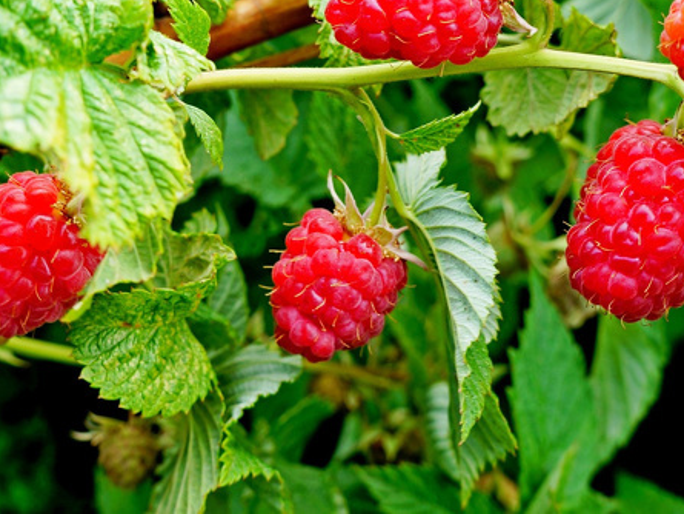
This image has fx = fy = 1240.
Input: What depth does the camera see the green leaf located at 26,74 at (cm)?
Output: 12.1
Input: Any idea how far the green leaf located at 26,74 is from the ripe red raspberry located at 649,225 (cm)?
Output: 6.8
